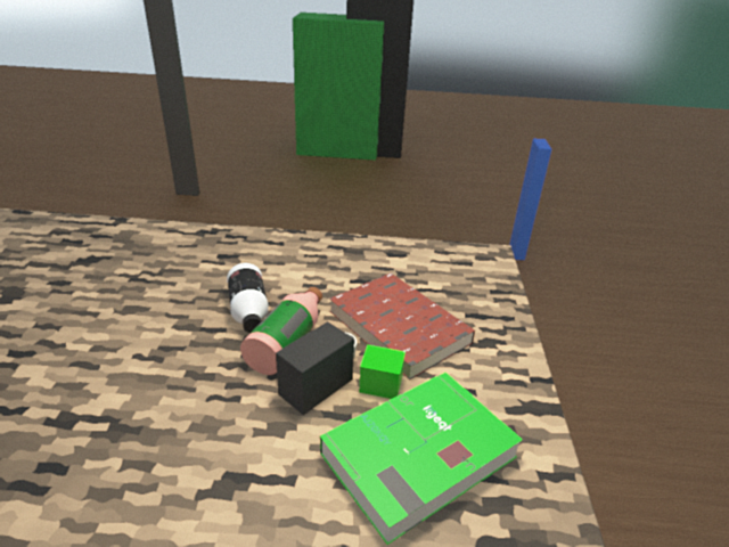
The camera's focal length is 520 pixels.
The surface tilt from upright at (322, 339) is 90 deg.
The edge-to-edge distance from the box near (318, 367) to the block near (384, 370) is 1.5 cm.
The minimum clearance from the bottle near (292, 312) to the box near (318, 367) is 2.1 cm.
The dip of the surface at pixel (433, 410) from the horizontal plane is 0 deg.
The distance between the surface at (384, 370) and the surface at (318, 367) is 9.5 cm.
